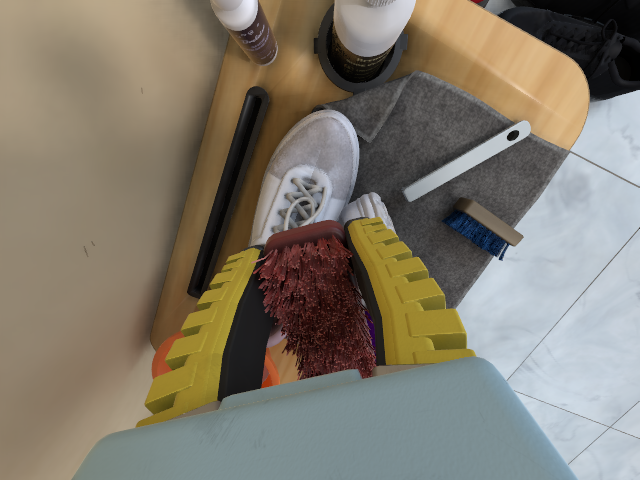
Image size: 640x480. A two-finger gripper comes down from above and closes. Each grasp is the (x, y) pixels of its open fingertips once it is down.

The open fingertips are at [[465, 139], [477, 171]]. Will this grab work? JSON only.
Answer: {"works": true}

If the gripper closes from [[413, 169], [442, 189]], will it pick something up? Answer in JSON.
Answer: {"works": true}

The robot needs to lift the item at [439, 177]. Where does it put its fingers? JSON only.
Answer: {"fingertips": [[455, 144], [467, 177]]}

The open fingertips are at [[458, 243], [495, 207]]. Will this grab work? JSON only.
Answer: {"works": true}

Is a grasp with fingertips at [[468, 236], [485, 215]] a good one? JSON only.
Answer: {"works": false, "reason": "too_narrow"}

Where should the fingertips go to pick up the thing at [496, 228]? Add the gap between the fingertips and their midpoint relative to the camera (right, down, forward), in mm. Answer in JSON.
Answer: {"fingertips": [[460, 244], [493, 206]], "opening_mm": 59, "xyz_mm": [195, -17, 321]}

